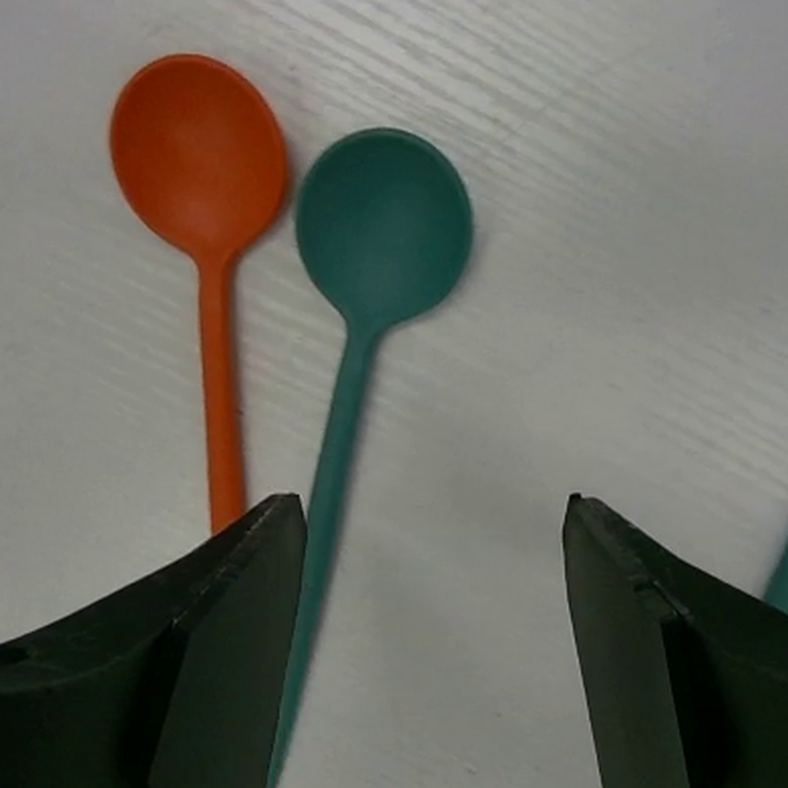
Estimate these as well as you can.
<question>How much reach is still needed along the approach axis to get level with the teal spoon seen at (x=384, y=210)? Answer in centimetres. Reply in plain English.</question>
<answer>The forward distance from the fingertips along the tool axis to the teal spoon seen at (x=384, y=210) is 6.6 centimeters.</answer>
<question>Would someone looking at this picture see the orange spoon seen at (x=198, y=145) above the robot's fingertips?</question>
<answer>Yes.</answer>
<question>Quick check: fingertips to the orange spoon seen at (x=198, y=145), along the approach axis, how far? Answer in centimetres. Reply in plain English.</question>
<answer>The along-axis distance from the fingertips to the orange spoon seen at (x=198, y=145) works out to 7.7 centimeters.</answer>
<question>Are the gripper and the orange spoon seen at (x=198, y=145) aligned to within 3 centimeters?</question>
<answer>No.</answer>
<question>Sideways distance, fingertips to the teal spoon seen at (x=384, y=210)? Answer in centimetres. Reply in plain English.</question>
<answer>The lateral shift required before the jaws line up with the teal spoon seen at (x=384, y=210) is 1.0 centimeters to the left.</answer>
